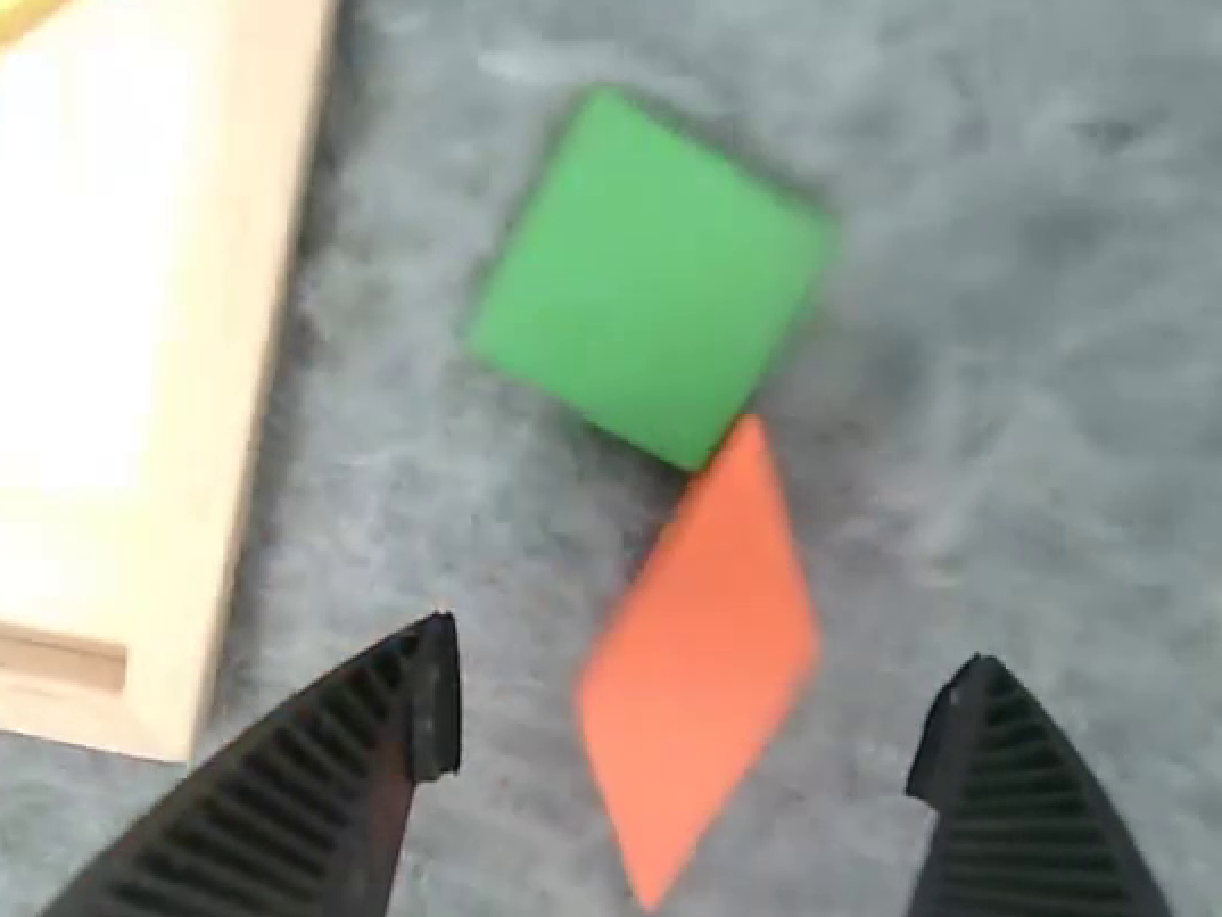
Input: depth from camera for the green square
(A) 0.080 meters (B) 0.132 meters
Output: B
Input: Set the gripper width for the green square: how wide is it?
(A) 0.068 meters (B) 0.038 meters
Output: B
Input: What depth would a depth sensor at the camera report for the square wooden tray?
(A) 0.240 meters (B) 0.432 meters (C) 0.133 meters (D) 0.778 meters
Output: C
